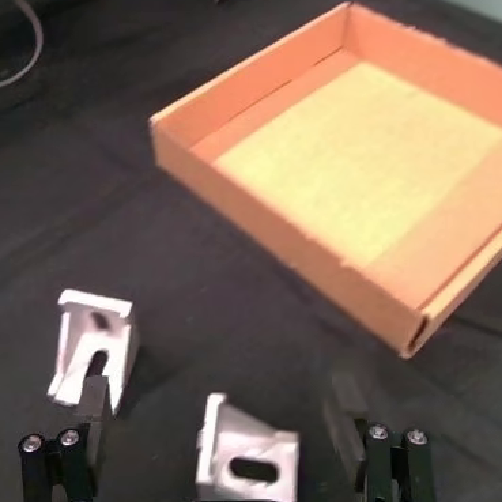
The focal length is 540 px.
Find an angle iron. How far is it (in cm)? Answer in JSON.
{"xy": [245, 455], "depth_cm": 23.7}
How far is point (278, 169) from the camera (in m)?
0.36
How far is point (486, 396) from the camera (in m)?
0.26
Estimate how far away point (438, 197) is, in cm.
33.5
